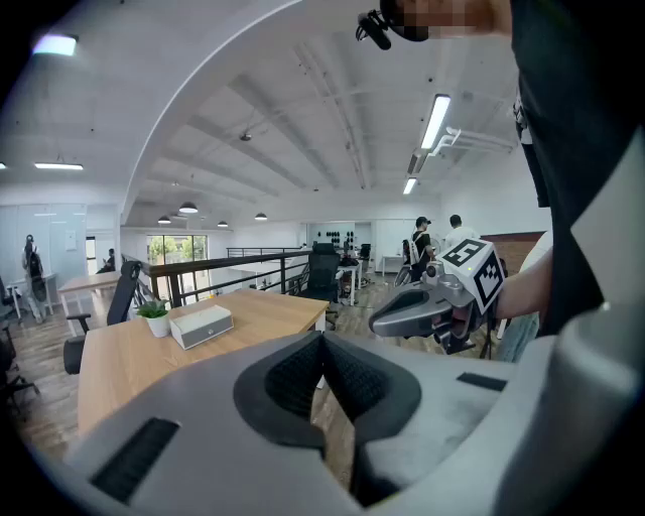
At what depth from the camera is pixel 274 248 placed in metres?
5.645

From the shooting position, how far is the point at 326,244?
2.285m

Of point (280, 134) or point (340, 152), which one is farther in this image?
point (340, 152)

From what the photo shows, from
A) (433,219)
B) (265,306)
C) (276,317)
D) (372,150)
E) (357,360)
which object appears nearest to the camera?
(357,360)

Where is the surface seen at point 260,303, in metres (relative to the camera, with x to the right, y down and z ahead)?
(-0.413, 0.300, 0.942)

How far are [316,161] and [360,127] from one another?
1.737 meters

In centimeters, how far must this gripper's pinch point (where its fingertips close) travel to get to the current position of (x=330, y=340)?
1.7

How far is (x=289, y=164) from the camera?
398.4 centimetres

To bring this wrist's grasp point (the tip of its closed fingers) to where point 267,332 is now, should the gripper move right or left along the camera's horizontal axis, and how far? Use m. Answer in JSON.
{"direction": "left", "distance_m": 0.258}

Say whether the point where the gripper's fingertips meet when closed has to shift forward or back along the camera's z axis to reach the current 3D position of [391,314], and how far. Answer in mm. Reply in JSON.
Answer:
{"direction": "forward", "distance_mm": 75}

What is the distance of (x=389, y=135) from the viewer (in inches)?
99.58

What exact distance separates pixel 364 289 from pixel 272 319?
3.260 metres

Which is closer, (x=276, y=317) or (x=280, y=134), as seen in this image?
(x=276, y=317)

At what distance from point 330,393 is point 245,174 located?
5620 mm

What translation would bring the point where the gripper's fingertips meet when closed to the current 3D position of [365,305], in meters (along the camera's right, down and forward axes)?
(0.787, 0.844, 2.645)

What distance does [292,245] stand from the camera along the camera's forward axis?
5648mm

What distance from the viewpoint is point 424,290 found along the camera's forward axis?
7.83 inches

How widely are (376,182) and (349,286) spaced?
12.980ft

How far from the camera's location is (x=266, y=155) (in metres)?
3.488

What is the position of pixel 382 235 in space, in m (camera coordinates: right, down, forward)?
(2.080, -0.817, 5.124)

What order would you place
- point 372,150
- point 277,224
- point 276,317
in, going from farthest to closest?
1. point 277,224
2. point 372,150
3. point 276,317

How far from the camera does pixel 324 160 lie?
382.7 cm

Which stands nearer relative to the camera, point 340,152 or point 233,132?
point 233,132

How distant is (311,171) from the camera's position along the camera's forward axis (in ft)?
14.380

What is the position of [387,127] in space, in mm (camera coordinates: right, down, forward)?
(1258, -2572, 2310)

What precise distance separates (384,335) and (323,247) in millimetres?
2142

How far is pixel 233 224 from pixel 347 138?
5.516 metres
